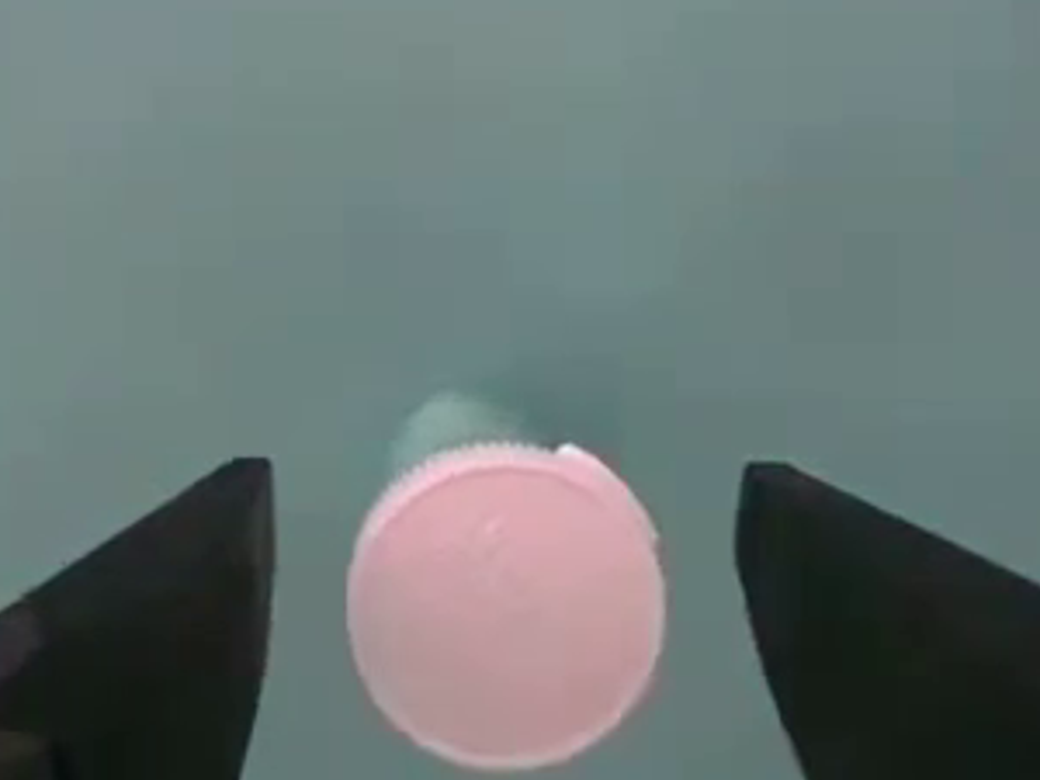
Looking through the camera, the white cap is about 4 inches away.
